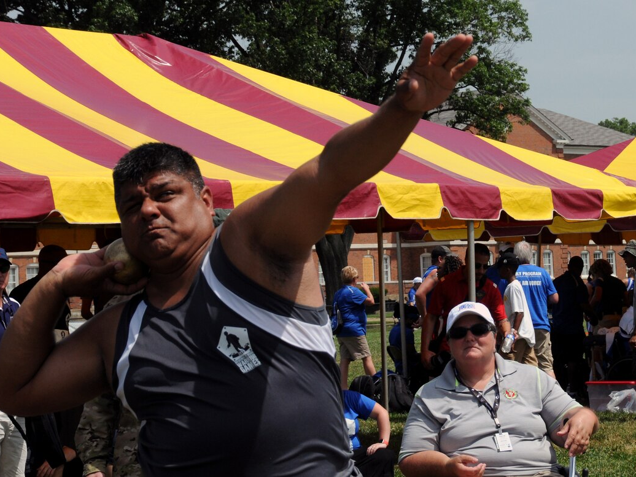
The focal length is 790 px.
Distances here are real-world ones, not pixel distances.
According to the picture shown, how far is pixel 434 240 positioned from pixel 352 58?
13.7 metres

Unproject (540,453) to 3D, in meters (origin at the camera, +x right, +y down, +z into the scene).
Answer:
(1.06, 1.02, 3.75)

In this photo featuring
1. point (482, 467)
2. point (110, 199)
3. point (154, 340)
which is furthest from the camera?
point (110, 199)

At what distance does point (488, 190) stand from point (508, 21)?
2227cm

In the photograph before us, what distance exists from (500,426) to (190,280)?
100 inches

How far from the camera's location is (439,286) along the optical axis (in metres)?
7.46

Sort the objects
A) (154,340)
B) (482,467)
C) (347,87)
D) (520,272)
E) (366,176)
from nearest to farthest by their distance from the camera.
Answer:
1. (366,176)
2. (154,340)
3. (482,467)
4. (520,272)
5. (347,87)

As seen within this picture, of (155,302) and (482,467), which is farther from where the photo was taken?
(482,467)

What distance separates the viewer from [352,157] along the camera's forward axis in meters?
1.36

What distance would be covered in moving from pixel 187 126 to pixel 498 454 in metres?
3.60

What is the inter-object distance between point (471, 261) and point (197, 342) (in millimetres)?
5358

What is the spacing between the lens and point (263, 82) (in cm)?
764

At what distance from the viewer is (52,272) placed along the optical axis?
1.84 metres

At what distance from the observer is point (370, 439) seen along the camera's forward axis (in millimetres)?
7324

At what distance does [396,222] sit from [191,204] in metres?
7.00

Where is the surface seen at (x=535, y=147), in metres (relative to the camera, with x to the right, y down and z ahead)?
(12.12, -5.07, 44.13)

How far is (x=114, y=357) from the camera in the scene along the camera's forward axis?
1.73 metres

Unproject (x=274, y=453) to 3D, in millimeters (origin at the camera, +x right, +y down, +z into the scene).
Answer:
(-86, 429, 1572)

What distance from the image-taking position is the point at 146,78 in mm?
7012

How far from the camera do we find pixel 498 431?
150 inches

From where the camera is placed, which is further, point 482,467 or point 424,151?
point 424,151

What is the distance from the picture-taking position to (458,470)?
3412 millimetres

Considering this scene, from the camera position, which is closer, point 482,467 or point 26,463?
point 482,467
